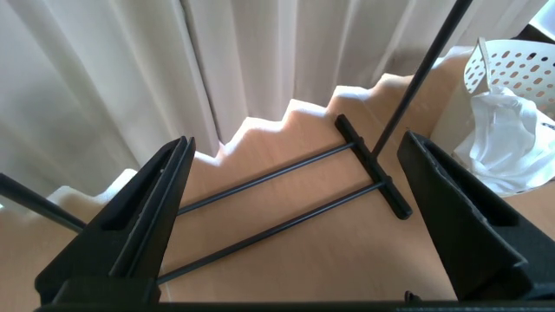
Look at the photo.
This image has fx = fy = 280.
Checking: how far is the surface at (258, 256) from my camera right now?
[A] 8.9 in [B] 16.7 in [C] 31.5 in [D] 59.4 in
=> C
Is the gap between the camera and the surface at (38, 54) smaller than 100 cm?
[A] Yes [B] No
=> A
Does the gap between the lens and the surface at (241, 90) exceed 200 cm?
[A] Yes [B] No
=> B
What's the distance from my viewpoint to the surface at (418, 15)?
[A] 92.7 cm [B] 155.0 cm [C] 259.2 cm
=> A
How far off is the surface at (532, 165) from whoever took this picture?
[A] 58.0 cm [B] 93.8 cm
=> A
